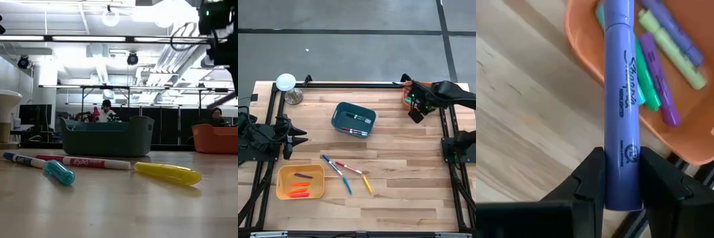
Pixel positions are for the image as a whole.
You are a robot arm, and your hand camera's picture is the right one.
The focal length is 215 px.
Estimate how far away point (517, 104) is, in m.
0.235
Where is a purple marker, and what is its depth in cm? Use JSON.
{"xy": [618, 99], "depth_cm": 9.9}
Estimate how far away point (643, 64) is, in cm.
25.0
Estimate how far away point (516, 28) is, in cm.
22.7
